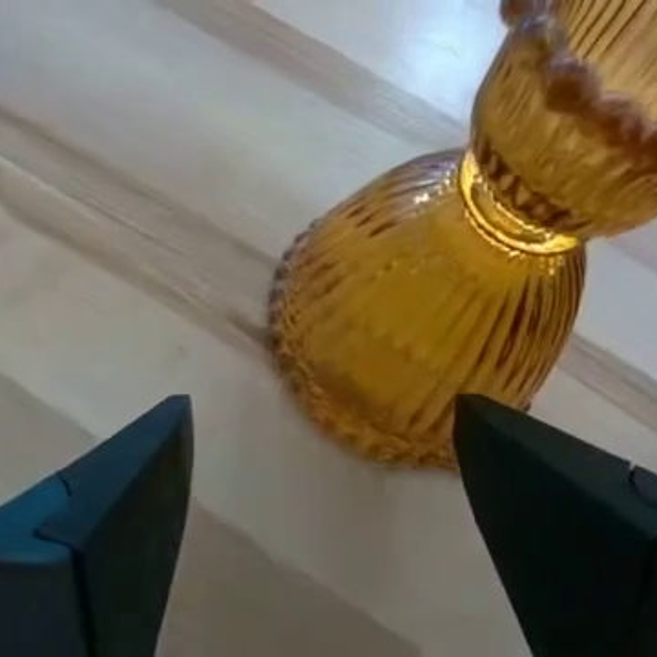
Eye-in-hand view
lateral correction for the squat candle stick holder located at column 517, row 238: right
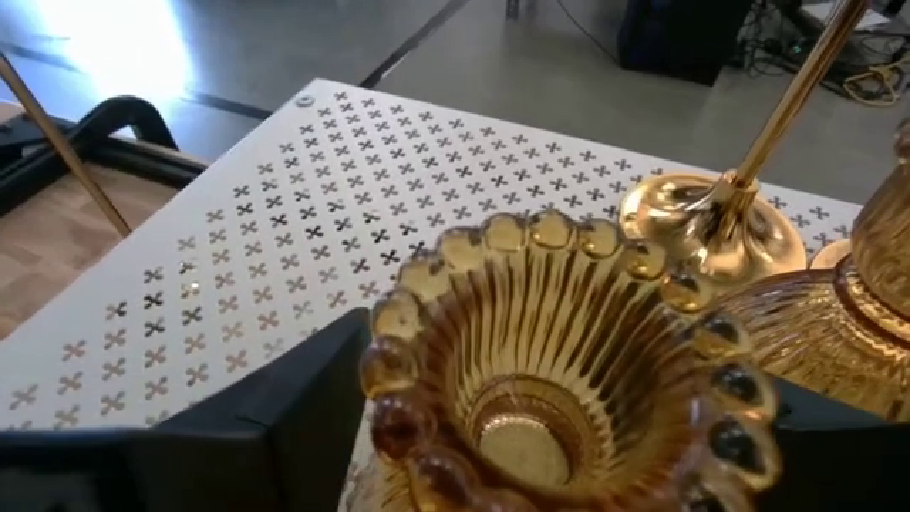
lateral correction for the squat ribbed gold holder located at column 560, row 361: right
